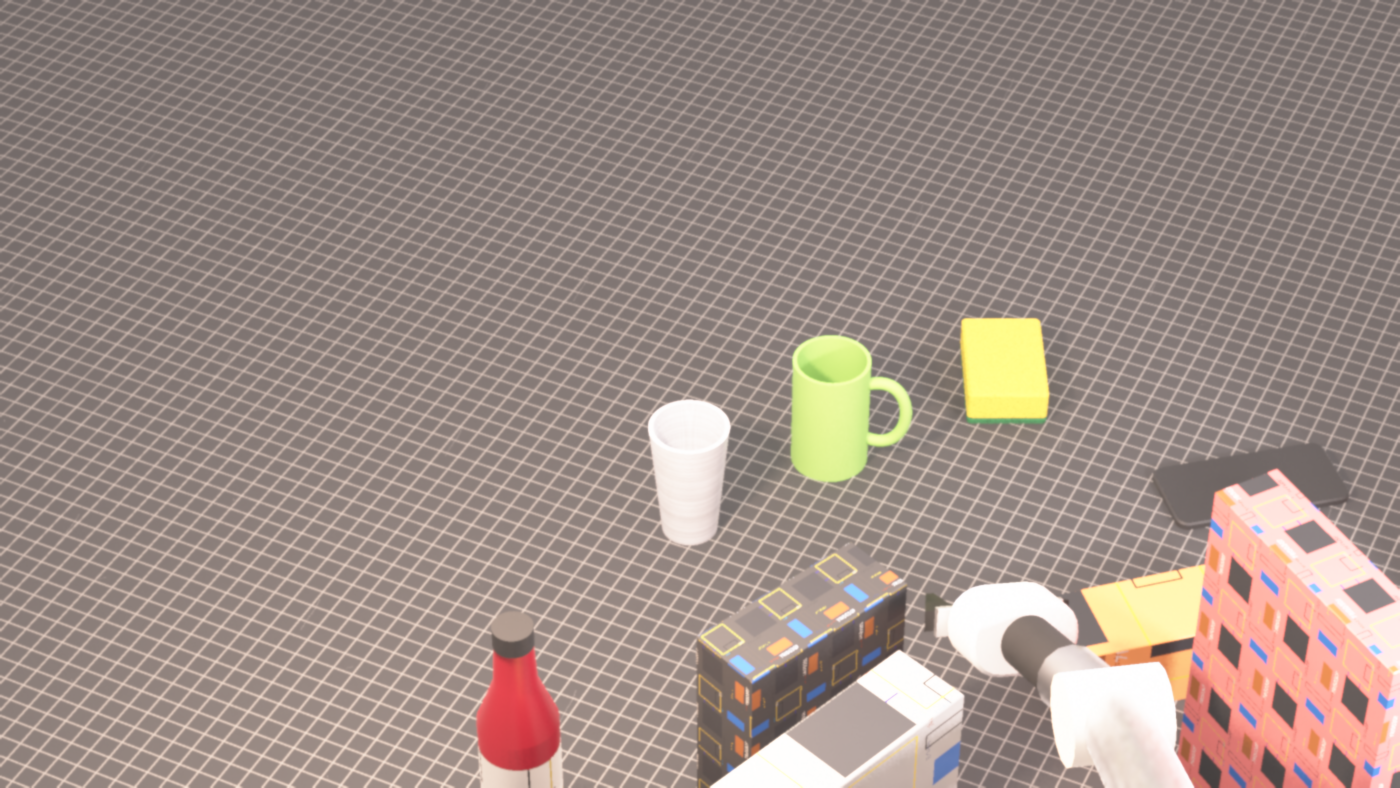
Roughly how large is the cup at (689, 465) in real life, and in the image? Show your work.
Real size ≈ 12.0 cm
Edge pixels: (689, 401), (689, 544)
Apparent size = 544 - 401 = 143 px
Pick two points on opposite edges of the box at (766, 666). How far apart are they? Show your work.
Real size ≈ 17.6 cm
Edge pixels: (697, 716), (896, 576)
Apparent size = sqrt((896 - 697)^2 + (716 - 576)^2) = 243 px
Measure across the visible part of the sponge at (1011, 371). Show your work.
Real size ≈ 7.2 cm
Edge pixels: (962, 371), (1045, 371)
Apparent size = 1045 - 962 = 83 px
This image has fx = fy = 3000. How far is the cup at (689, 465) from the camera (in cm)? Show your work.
Distance = focal length * real size / apparent size = 3000 * 12.0 / 143 = 251.7 cm
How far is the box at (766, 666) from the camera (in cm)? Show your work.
Distance = focal length * real size / apparent size = 3000 * 17.6 / 243 = 217.3 cm
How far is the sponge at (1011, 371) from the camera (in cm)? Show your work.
Distance = focal length * real size / apparent size = 3000 * 7.2 / 83 = 260.2 cm
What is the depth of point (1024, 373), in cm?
261.6
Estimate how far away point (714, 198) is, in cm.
286.9
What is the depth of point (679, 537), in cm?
249.6
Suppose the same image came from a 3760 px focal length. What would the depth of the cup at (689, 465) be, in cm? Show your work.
Distance = focal length * real size / apparent size = 3760 * 12.0 / 143 = 315.5 cm
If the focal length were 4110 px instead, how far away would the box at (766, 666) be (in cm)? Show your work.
Distance = focal length * real size / apparent size = 4110 * 17.6 / 243 = 297.7 cm
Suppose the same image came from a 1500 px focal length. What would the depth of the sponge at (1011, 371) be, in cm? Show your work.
Distance = focal length * real size / apparent size = 1500 * 7.2 / 83 = 130.1 cm
